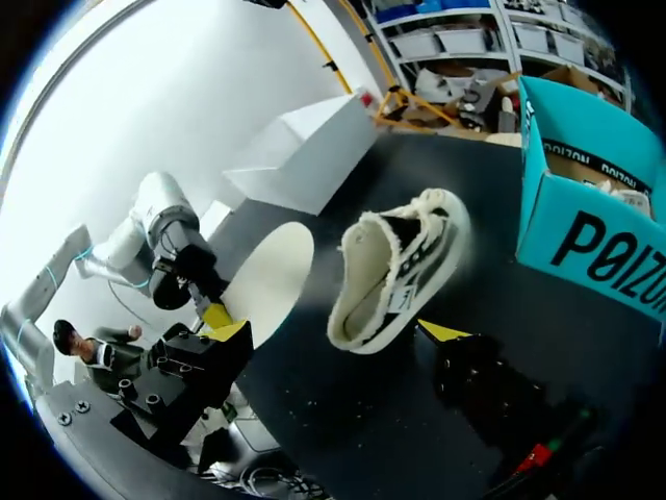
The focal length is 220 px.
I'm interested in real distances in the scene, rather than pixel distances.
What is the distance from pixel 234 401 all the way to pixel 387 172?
5.022 feet

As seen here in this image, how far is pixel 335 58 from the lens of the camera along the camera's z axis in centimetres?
164.4

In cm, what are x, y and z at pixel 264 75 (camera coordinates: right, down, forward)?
(-54.1, -134.3, 126.3)

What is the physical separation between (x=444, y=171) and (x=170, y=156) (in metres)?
1.53

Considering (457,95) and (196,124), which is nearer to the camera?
(196,124)

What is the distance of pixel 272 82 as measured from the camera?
4.358ft

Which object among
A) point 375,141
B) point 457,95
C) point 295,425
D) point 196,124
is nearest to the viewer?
point 295,425

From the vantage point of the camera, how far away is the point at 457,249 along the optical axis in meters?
0.25

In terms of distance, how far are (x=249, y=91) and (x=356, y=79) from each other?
116.6 cm

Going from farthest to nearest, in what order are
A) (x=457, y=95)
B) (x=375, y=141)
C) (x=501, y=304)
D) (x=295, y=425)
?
(x=457, y=95) → (x=375, y=141) → (x=295, y=425) → (x=501, y=304)

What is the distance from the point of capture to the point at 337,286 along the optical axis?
348 mm

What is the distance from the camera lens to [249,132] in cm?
138.9

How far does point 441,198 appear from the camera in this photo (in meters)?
0.25

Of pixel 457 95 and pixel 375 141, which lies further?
pixel 457 95

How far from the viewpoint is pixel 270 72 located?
127.6 cm

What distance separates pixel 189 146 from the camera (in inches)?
44.44

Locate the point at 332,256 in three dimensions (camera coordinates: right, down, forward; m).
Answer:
(-0.003, 0.015, 0.387)

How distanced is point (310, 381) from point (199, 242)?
0.25 m

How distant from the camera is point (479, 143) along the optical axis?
0.35 metres

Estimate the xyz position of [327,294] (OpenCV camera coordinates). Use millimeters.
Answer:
(-11, 74, 348)

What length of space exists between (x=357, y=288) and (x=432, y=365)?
18.5cm

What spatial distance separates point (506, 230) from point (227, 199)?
1.63m

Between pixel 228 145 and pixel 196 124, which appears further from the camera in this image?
pixel 228 145
